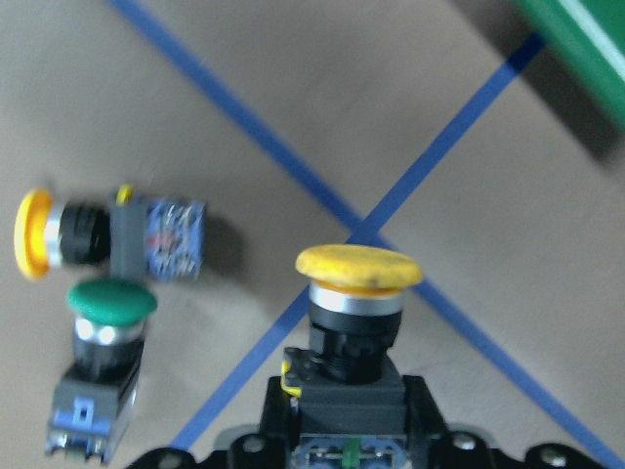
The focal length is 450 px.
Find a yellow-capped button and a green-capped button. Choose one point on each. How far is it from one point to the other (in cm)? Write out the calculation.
Yellow-capped button: pixel (344, 268), depth ≈ 13.4 cm
Green-capped button: pixel (109, 302), depth ≈ 18.9 cm
Difference across the image ≈ 9.7 cm
Depth difference = 18.9 − 13.4 = 5.5 cm
Straight-line distance = √(difference across the image² + depth difference²) = √(9.7² + 5.5²) = 11.2 cm
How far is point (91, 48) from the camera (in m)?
0.21
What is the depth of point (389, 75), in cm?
22.6
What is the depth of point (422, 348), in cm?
24.9
